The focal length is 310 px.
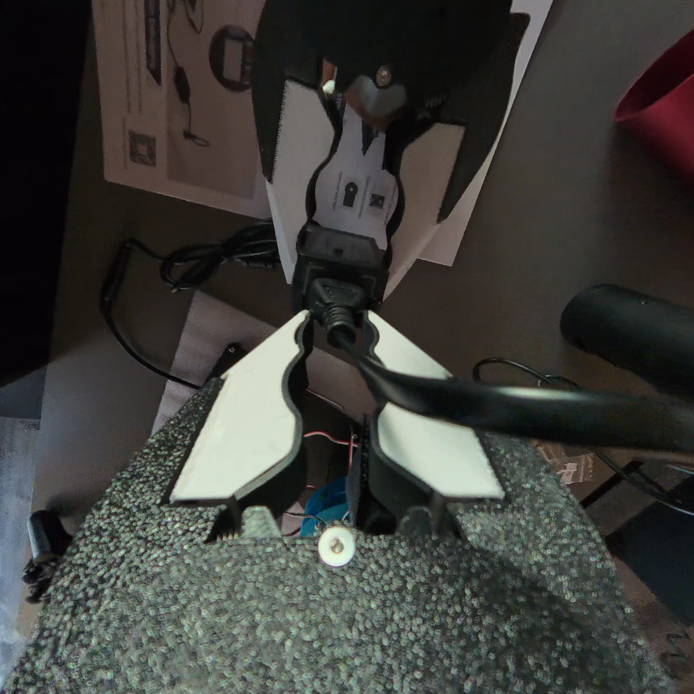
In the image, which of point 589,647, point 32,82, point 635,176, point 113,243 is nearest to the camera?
point 589,647

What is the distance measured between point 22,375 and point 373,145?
0.363 metres

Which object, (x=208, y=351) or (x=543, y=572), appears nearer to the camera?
(x=543, y=572)

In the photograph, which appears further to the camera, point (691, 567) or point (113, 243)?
point (691, 567)

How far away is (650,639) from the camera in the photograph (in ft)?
5.318

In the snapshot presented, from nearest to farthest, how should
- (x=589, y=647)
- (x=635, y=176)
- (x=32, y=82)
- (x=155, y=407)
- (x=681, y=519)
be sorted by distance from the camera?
(x=589, y=647), (x=32, y=82), (x=635, y=176), (x=155, y=407), (x=681, y=519)

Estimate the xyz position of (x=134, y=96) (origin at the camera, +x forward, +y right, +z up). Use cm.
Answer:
(22.1, -15.3, 17.9)

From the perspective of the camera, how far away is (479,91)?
0.121m

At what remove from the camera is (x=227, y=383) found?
91 millimetres

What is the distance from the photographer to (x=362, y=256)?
0.163 meters

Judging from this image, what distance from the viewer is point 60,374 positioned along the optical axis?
0.320 m

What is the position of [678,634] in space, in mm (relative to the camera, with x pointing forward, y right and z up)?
(1594, 1648, -1432)

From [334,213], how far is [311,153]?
0.355ft

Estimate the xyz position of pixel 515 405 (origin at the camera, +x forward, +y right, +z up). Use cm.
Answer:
(4.9, 2.6, -0.9)

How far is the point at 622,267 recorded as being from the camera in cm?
25.3

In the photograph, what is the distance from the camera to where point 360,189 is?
0.239 m

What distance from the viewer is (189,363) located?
0.303m

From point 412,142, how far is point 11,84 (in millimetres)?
242

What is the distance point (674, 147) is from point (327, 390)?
293 millimetres

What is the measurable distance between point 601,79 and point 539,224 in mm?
90

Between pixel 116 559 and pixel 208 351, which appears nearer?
pixel 116 559

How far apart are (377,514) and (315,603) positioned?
0.134m

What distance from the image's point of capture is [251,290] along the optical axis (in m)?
0.274
